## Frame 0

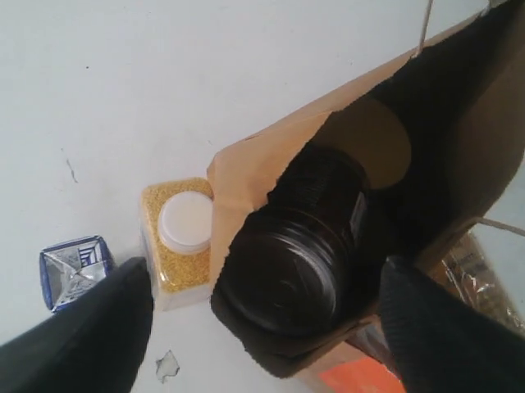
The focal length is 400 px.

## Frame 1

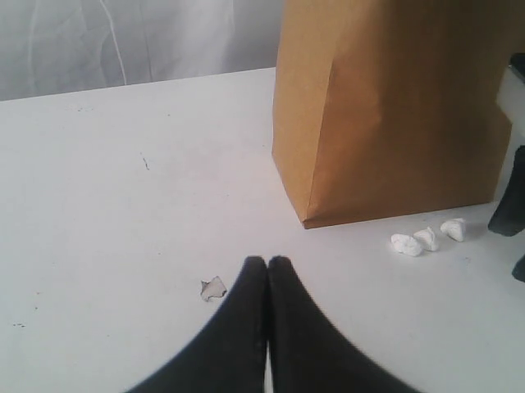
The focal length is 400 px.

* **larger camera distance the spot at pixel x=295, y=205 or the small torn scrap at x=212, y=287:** spot at pixel x=295, y=205
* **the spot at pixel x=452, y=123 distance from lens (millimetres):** 349
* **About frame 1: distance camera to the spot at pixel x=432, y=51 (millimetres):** 299
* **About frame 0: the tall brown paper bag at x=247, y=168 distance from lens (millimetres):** 227
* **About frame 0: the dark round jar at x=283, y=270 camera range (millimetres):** 224
